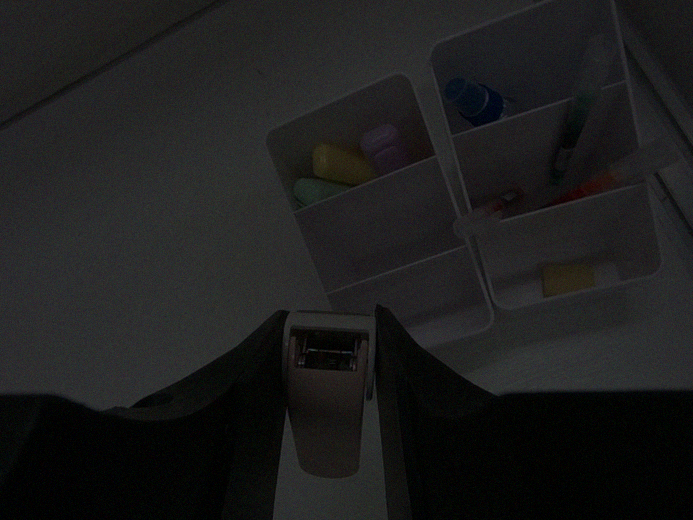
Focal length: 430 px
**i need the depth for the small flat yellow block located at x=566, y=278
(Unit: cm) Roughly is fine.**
about 30cm

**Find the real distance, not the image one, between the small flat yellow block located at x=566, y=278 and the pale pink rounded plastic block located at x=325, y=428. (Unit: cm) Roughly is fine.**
about 24cm

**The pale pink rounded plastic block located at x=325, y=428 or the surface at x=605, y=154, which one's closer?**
the pale pink rounded plastic block located at x=325, y=428

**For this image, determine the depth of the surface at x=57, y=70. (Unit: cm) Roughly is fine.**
about 54cm

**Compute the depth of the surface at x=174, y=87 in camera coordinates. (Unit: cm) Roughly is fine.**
about 48cm

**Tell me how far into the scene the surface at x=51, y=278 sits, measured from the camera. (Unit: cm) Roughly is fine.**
about 48cm

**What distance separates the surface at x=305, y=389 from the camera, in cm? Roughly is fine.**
about 12cm

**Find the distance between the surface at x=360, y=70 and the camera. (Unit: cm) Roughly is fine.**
about 41cm

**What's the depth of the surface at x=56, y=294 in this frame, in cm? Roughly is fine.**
about 47cm

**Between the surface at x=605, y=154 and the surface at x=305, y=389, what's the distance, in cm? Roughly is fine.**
about 25cm

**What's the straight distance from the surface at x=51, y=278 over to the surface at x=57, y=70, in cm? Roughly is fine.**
about 28cm

